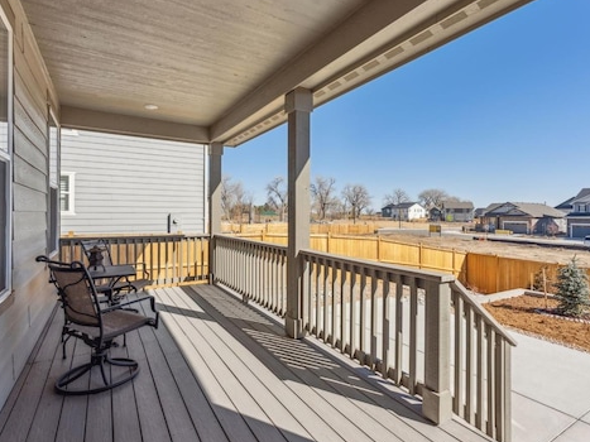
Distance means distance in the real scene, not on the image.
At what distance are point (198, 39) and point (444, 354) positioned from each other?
3.22 m

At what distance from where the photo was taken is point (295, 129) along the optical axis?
147 inches

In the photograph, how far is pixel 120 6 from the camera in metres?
2.69

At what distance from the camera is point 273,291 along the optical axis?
4.61 metres

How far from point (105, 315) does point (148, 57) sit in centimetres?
248

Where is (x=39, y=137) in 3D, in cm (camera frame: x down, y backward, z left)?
(-86, -371, 259)

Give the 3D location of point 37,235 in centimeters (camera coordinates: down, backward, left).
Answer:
(13, -353, 247)

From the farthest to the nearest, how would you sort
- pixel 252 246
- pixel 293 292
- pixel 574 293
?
pixel 574 293, pixel 252 246, pixel 293 292

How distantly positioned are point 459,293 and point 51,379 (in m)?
3.13

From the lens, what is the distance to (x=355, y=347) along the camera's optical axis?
3.20m

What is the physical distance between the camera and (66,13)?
2.82 m

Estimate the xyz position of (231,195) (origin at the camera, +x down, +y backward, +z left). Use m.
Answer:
(-2.51, -33.82, 5.94)

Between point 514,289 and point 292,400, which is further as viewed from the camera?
point 514,289

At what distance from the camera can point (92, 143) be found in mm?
8272

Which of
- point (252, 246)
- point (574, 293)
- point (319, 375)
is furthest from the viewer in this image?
point (574, 293)

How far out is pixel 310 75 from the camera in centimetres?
326

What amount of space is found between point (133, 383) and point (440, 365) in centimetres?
226

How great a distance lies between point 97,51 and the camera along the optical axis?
136 inches

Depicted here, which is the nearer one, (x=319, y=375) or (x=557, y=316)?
(x=319, y=375)

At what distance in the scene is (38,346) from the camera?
140 inches

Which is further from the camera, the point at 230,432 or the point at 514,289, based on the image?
the point at 514,289

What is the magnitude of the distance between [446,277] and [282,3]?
227 cm

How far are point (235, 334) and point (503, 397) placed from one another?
2576mm
